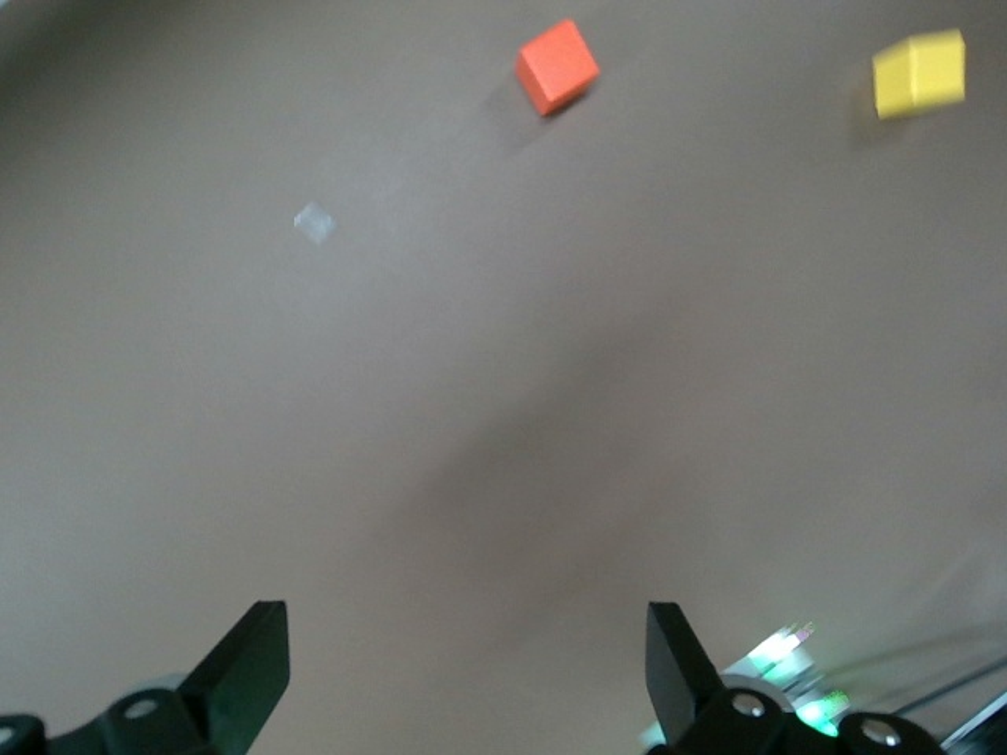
Question: How wide do my fingers need to spread to hold the orange cube at pixel [557, 66] (m)? Leave out the unit.
Answer: 0.063

Question: Quick check: how far is the orange cube at pixel [557, 66] from the yellow cube at pixel [921, 76] (m)? Leave out the unit.
Answer: 0.330

